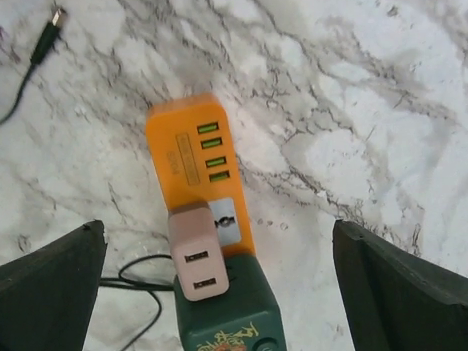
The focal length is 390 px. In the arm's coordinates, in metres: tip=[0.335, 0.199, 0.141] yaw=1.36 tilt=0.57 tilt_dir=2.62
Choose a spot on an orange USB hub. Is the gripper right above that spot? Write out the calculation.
Orange USB hub: pixel (199, 172)
Going straight down, the gripper lands at: (198, 162)
Error right in the picture ≈ 0.000 m
Error up in the picture ≈ -0.007 m
Picture right, in the arm's axes = (cos(yaw), sin(yaw)) = (cos(1.36), sin(1.36)) = (0.209, 0.978)
Picture up, in the arm's axes = (-sin(yaw), cos(yaw)) = (-0.978, 0.209)
Move = error right × picture right + error up × picture up = 0.000 × (0.209, 0.978) + (-0.007) × (-0.978, 0.209) = (0.007, -0.001) m
New position = tip + move = (0.335, 0.199) + (0.007, -0.001) = (0.342, 0.198) m
Length of the move = √(0.007² + (-0.001)²) = 0.007 m
Lined up (within 0.02 m)? 0.007 < 0.02, so yes
